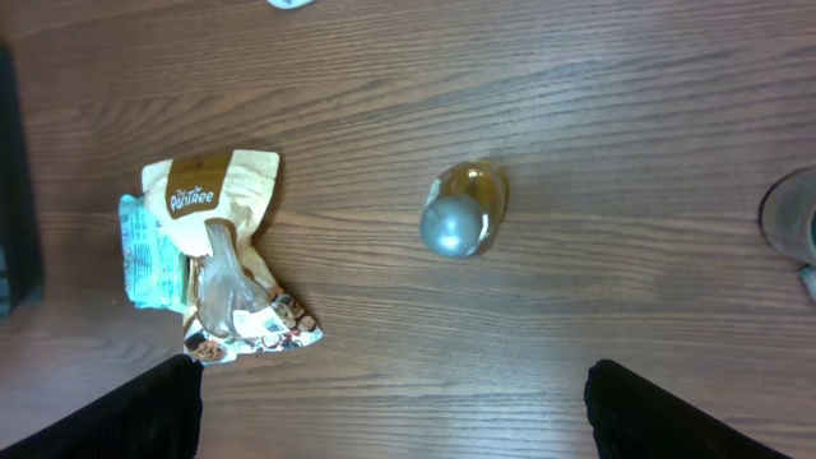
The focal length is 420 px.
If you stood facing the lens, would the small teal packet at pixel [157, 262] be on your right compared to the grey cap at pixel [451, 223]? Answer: yes
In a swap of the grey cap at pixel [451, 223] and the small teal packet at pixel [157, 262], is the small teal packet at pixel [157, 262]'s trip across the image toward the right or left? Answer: right
